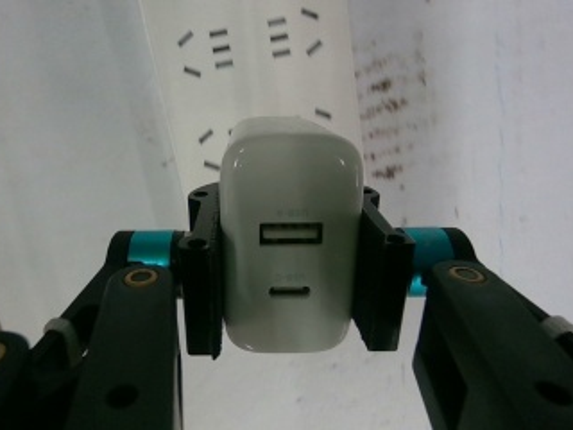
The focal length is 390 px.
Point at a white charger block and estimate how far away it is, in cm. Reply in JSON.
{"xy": [292, 165], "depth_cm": 8.4}
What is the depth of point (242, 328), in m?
0.096
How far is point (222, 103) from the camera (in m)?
0.173
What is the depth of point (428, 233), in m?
0.091
